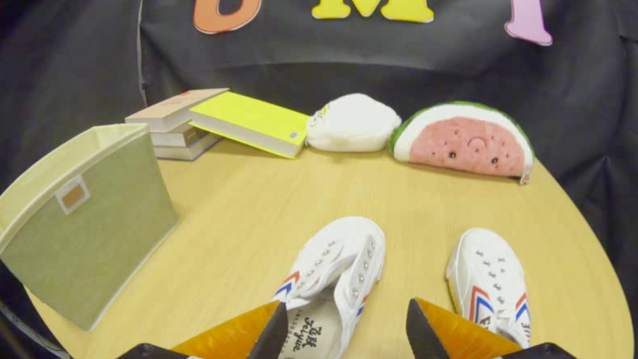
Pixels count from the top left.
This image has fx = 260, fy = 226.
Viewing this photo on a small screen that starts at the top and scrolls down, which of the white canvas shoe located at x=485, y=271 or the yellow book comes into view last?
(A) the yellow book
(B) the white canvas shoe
B
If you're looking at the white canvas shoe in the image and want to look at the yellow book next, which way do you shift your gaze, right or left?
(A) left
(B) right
A
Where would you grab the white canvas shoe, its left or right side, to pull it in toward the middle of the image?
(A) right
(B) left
B
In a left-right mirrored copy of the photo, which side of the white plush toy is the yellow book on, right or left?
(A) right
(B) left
A
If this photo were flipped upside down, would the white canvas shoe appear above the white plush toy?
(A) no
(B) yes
B
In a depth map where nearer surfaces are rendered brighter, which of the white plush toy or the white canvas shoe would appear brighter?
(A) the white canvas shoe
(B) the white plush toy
A
